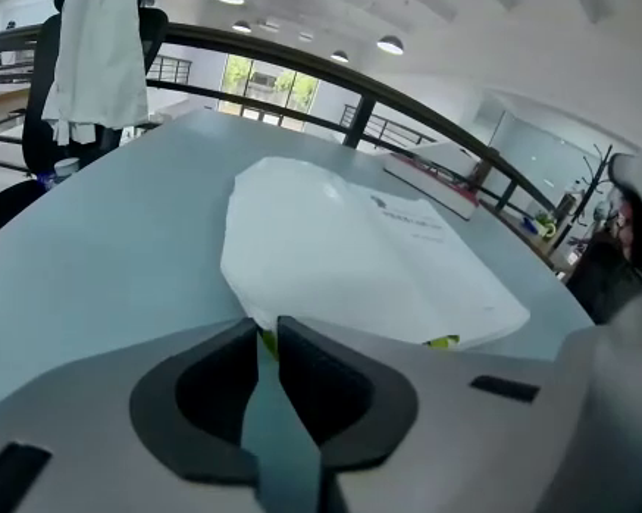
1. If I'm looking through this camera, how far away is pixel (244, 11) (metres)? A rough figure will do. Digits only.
3.03
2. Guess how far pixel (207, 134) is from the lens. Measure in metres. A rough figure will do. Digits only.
0.36
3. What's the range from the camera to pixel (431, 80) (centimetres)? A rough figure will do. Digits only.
380
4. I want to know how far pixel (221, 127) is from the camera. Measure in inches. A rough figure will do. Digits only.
17
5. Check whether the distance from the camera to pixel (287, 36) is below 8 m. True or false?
True.
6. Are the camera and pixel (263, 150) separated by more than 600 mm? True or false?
False.
